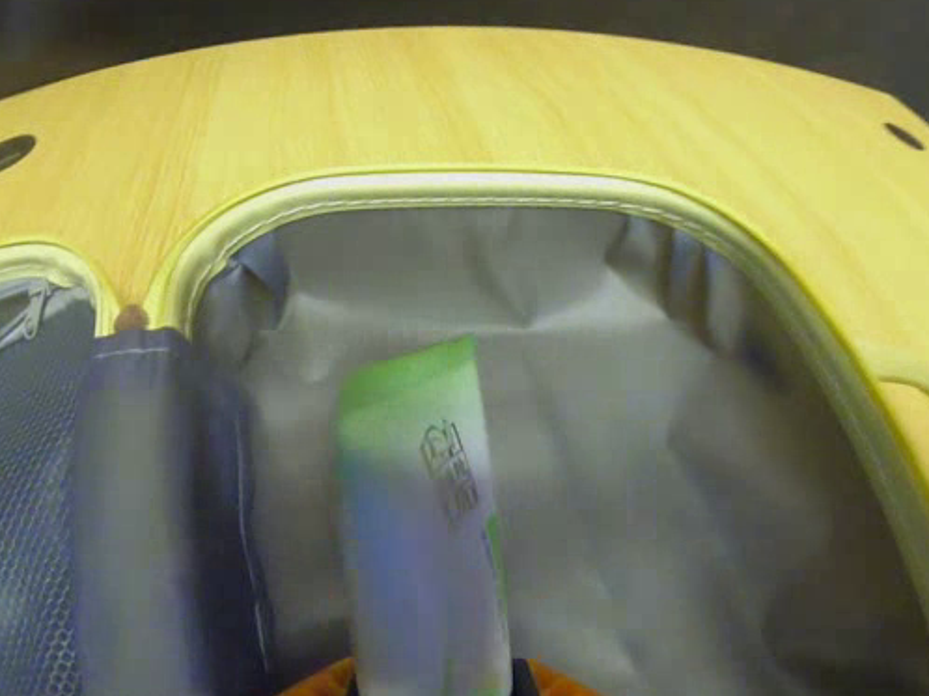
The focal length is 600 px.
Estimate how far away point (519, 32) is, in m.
0.447
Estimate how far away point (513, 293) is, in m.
0.251
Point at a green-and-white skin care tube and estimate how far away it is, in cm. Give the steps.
Pixel: (418, 495)
Opposite edges: (351, 591), (498, 577)
Size in pixels = sqrt((498 - 351)^2 + (591 - 577)^2) = 148 px
True size: about 3.1 cm
Distance from the camera = focal length * true size / size in pixels = 600 * 3.1 / 148 = 12.6 cm
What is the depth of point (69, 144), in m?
0.326
